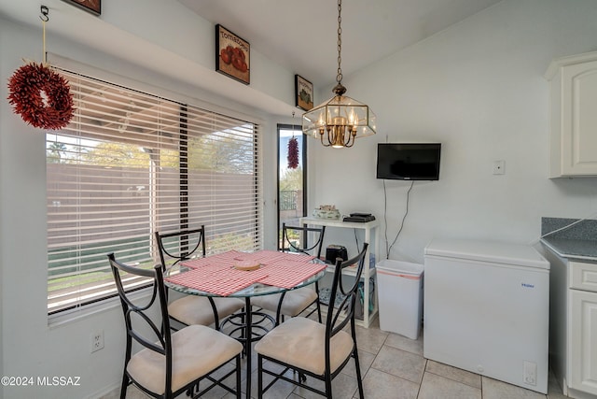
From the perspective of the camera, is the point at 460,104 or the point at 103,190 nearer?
the point at 103,190

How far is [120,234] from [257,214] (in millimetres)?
1439

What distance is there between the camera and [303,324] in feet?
5.62

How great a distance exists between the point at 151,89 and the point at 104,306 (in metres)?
1.54

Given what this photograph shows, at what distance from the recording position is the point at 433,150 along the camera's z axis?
2625 mm

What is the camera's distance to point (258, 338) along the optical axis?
1.90m

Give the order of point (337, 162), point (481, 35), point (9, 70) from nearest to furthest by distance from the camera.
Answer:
1. point (9, 70)
2. point (481, 35)
3. point (337, 162)

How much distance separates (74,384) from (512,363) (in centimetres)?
278

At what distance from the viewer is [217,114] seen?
267 centimetres

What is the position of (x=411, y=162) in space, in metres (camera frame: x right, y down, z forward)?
(1.10, -0.36, 2.71)

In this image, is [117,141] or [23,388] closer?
[23,388]

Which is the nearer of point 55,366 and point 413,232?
point 55,366

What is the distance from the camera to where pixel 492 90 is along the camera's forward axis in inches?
97.1

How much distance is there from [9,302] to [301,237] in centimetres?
245

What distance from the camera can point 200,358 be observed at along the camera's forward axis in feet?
4.58

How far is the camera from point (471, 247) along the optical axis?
2.21 metres

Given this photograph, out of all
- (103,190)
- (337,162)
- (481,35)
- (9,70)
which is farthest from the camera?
(337,162)

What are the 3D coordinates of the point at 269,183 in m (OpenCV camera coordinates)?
(-0.34, -0.18, 3.22)

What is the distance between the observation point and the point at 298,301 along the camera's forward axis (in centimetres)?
217

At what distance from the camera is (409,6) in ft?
7.19

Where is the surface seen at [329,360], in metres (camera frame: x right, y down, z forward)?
(0.16, 0.82, 1.43)

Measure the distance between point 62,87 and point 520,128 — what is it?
318 cm

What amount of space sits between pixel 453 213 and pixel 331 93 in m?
1.91
